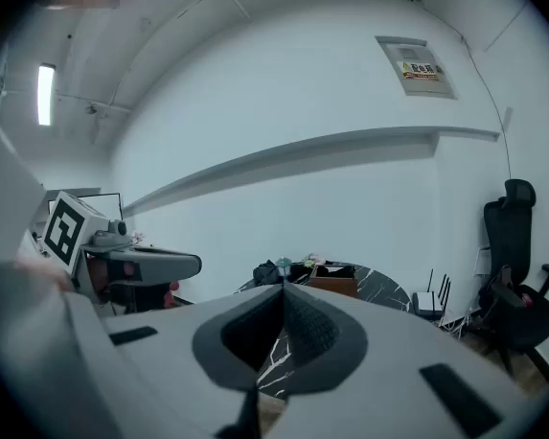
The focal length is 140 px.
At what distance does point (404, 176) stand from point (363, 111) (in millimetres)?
465

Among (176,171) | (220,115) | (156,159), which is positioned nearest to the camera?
(220,115)

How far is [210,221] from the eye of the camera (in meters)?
1.23

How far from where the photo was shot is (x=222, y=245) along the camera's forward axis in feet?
3.98

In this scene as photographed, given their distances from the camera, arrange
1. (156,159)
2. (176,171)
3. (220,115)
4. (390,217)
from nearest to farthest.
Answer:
(390,217)
(220,115)
(176,171)
(156,159)

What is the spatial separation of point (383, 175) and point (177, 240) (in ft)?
6.40

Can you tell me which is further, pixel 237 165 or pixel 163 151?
pixel 163 151

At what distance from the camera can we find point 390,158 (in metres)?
0.69

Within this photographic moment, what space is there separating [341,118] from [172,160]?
138.6 centimetres

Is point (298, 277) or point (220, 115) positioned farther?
point (220, 115)

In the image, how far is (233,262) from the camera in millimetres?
1193

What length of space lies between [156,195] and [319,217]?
183.4 cm

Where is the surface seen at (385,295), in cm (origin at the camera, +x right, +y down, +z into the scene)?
(45.1, 32.0, 46.1)

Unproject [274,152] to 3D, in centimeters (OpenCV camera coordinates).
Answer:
(-0.3, -42.5, 87.1)

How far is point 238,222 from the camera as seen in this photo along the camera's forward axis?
1121mm

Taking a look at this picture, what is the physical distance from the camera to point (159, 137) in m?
1.21

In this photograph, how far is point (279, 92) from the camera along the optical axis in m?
0.72

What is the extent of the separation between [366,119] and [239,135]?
76.8 centimetres

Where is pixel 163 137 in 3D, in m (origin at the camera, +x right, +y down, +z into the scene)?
(-1.167, -0.833, 1.178)

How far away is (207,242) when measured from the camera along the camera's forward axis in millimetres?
1274

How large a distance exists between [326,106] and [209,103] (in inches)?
35.90

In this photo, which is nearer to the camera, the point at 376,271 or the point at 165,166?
the point at 376,271

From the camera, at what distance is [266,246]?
1.06 meters
